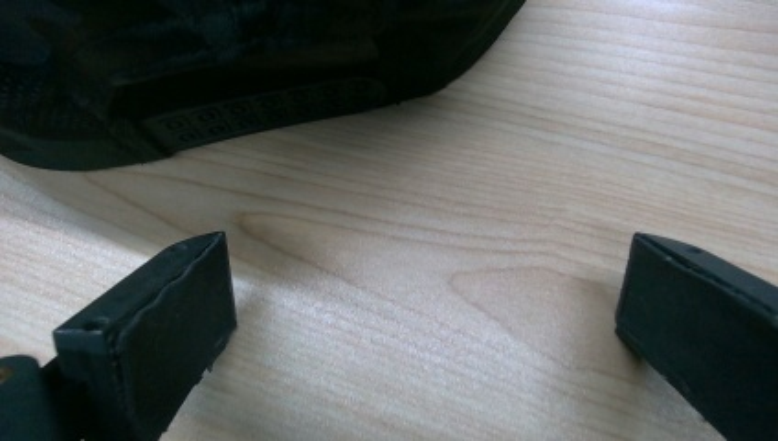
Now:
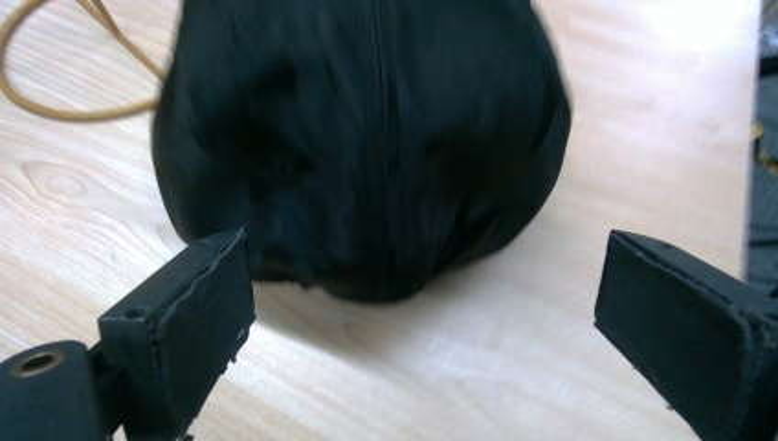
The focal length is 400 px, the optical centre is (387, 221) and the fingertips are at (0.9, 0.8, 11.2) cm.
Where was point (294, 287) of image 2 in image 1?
[141, 168]
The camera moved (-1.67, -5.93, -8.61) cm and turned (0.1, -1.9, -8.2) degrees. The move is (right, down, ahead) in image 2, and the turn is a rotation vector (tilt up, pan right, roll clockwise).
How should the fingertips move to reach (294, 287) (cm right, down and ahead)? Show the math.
Match in image 1: (141, 168)
Lens distortion: small
Without the rotation = (141, 168) rotated by (-0.1, 1.9, 8.2) degrees = (169, 137)
Disparity in y = 137 - 287 = -150 px
Pixels from centre = 137 - 221 = -84 px
Depth = (focal length · move down - pixels from centre · move ahead) / disparity = (400 · (-5.93) - (-84) · (-8.61)) / (-150) = (-2372 - 723.24) / (-150) = -3095.24 / (-150) = 20.6 cm
Right of the camera = (x - centre x) · depth / focal length = (294 - 387) · 20.6 / 400 = -4.8 cm
Down from the camera = (y - centre y) · depth / focal length = (287 - 221) · 20.6 / 400 = 3.4 cm
From the fingertips = (right, down, depth) - fingertips = (-4.8, 3.4, 20.6) - (0.9, 0.8, 11.2) = (-5.7, 2.6, 9.4) cm
Between the fingers? no
